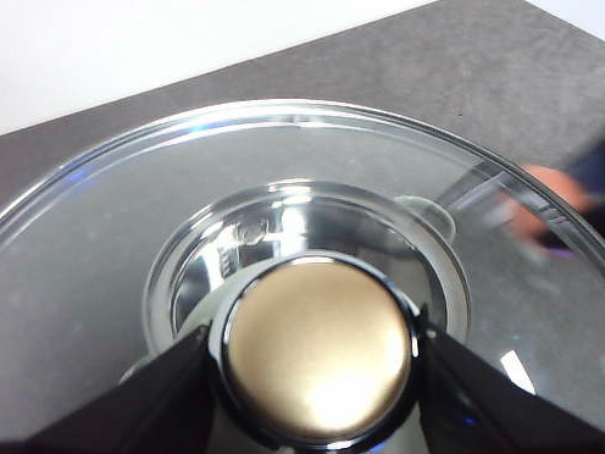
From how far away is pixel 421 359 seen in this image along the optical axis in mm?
114

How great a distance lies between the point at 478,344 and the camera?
0.53 m

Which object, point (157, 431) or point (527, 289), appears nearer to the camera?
point (157, 431)

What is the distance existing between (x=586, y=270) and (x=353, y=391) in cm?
11.4

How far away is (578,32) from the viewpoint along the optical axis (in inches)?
38.12

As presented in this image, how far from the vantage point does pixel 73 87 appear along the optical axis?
762 millimetres

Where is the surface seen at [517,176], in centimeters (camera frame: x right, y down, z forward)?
(7.5, -1.8, 19.2)

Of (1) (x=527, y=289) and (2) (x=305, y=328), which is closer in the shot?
(2) (x=305, y=328)

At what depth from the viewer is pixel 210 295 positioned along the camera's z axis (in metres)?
0.14

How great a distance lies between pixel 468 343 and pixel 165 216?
0.40 m

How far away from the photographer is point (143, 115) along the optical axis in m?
0.80

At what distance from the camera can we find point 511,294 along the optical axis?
0.55m

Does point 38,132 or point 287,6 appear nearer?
point 38,132

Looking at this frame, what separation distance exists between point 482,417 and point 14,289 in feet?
0.50

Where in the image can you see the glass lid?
(76, 261)

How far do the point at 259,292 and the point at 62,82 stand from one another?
0.74 metres

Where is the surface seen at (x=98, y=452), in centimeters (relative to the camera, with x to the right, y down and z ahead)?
(-2.7, 3.0, 7.6)

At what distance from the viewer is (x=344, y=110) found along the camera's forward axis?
20.3cm
